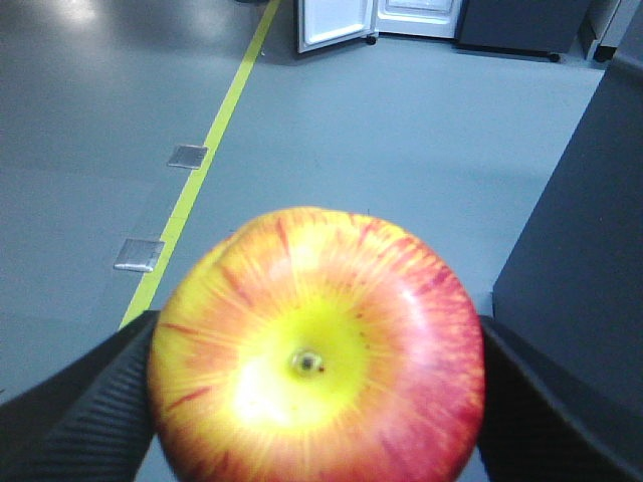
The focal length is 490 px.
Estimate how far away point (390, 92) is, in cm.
207.1
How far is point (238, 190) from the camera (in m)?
1.699
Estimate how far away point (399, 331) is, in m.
0.099
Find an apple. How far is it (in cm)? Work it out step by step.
Position in the image: (315, 351)
Edges: (152, 344), (481, 344)
Span in the image = 481 - 152 = 329 px
Actual span ≈ 6.9 cm
Depth = focal length × actual span / span in the image = 490 × 6.9 / 329 = 10.3 cm
